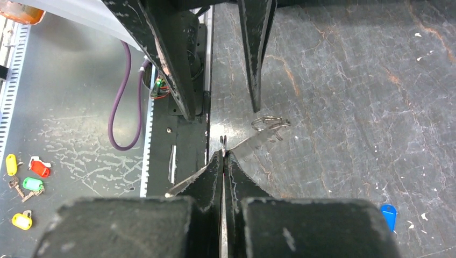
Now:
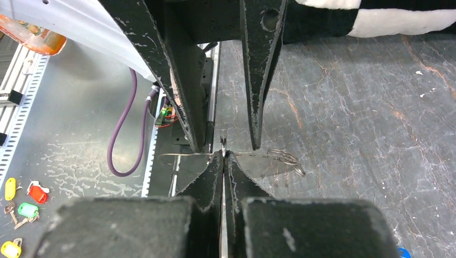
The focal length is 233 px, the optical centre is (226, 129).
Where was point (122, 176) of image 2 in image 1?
[123, 150]
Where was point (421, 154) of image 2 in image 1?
[414, 118]
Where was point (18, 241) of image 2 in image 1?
[28, 213]
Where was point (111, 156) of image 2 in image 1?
[111, 131]
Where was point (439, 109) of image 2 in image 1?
[435, 72]
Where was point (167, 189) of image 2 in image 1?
[167, 160]
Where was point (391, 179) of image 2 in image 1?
[383, 143]
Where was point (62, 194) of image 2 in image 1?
[64, 168]
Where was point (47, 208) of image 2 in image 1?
[51, 181]
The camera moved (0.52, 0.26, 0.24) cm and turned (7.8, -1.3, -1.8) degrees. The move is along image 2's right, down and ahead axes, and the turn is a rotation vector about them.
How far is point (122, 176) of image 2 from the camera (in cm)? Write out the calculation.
Same point in image 1: (123, 150)
Lens distortion: small
Corrected for the turn = (123, 150) rotated by (-7.8, 1.3, 1.8) degrees = (126, 179)
Shift in x = 126 - 122 = 4 px, too small to triangulate
Depth by eye ≈ 45.8 cm
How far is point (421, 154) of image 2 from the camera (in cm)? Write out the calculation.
Same point in image 1: (414, 118)
Lens distortion: small
Corrected for the turn = (414, 118) rotated by (-7.8, 1.3, 1.8) degrees = (424, 156)
Shift in x = 424 - 421 = 3 px, too small to triangulate
Depth by eye ≈ 37.8 cm
